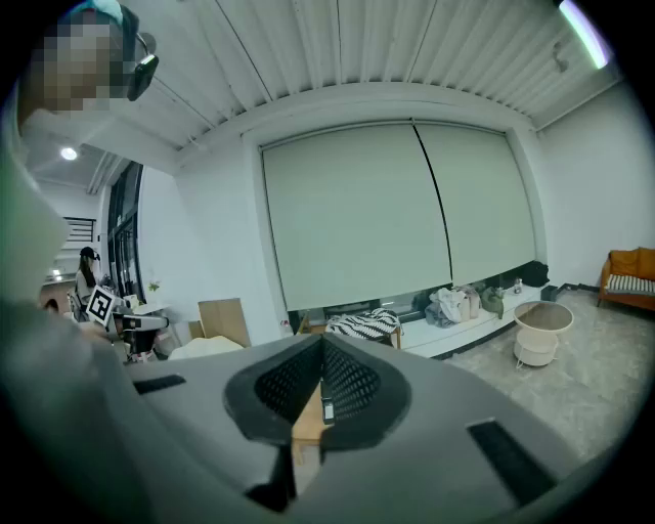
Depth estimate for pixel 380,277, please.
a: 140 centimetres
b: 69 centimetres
a
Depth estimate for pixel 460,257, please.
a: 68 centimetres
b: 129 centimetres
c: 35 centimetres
b
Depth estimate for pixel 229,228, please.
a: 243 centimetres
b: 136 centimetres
b
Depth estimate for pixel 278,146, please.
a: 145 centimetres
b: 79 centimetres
a
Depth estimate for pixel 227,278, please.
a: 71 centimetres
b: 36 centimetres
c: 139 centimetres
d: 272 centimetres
c
